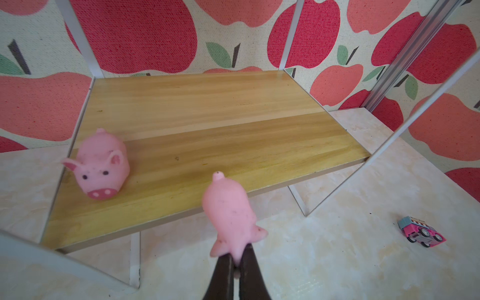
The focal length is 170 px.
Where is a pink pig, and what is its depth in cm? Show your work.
Location: (100, 168)
Endpoints: (81, 143), (120, 186)
Size in pixels = √((120 − 81)² + (186 − 143)²) = 58 px
Actual size ≈ 4.0 cm
Distance from the camera = focal length × actual size / size in pixels = 170 × 4.0 / 58 = 11.7 cm
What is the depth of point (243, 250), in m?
0.079
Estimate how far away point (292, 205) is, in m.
0.318
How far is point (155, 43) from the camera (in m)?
0.295
